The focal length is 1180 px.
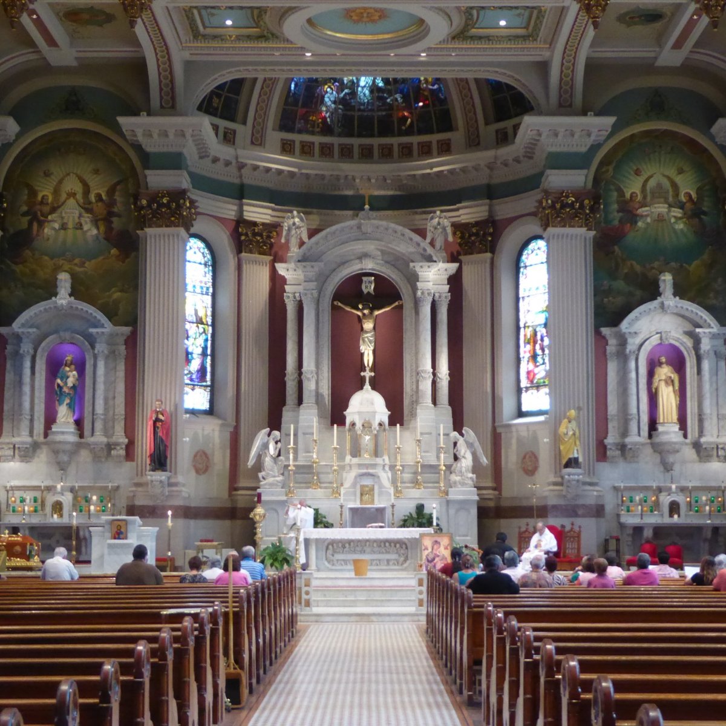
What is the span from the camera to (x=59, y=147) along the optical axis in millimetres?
25938

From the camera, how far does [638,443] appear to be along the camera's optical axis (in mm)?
24781

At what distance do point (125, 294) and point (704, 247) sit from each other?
1260cm

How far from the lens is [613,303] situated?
25.4m

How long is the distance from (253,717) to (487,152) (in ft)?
62.4

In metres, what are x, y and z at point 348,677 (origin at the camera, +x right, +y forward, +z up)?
(-0.15, 11.89, -3.16)

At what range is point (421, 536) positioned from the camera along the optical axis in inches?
787

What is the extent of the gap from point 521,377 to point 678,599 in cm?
1683

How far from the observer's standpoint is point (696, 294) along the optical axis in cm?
2552

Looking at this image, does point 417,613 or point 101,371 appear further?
point 101,371

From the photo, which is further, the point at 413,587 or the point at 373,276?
the point at 373,276

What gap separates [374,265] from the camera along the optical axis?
2700cm

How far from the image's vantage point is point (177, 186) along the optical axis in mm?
25094

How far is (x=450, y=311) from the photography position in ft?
91.1

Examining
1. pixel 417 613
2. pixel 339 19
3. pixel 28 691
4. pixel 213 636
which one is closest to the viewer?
pixel 28 691

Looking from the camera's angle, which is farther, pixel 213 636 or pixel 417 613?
pixel 417 613

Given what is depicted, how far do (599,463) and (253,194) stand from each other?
33.0 feet

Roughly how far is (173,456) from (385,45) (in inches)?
376

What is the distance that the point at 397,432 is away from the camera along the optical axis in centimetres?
2530

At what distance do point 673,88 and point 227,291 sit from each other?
10.9m

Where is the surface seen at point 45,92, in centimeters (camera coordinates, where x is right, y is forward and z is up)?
(-695, 2581, 592)

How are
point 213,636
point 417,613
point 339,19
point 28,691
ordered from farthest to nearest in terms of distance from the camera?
point 339,19
point 417,613
point 213,636
point 28,691

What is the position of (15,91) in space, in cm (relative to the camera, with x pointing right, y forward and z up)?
(-755, 2566, 589)
